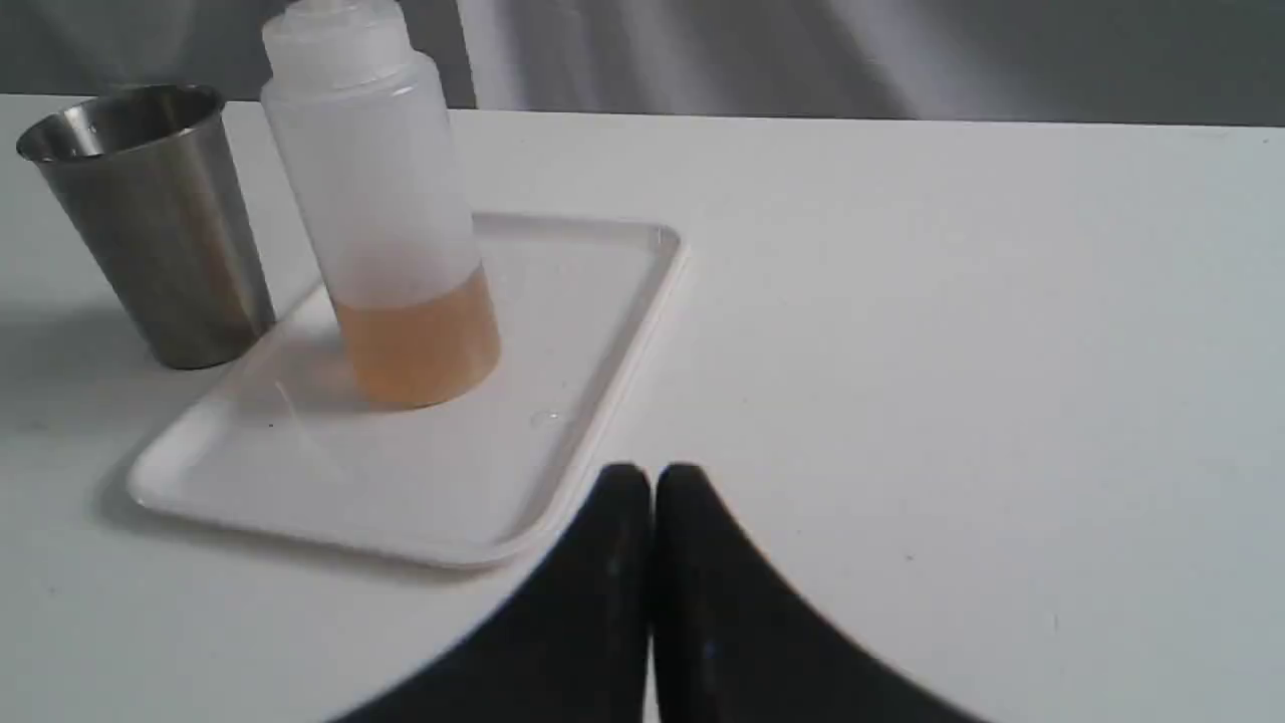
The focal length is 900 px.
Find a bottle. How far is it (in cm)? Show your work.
Location: (354, 106)
Edge pixels: (304, 223), (459, 171)
Span in the image = √((459 - 304)² + (223 - 171)²) = 163 px
Real span ≈ 6.6 cm
Distance from the camera = focal length × real span / span in the image = 900 × 6.6 / 163 = 36.4 cm
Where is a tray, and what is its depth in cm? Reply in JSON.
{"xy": [435, 485], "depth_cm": 37.3}
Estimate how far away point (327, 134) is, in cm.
34.0
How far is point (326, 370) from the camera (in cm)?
44.2
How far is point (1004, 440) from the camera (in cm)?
37.8
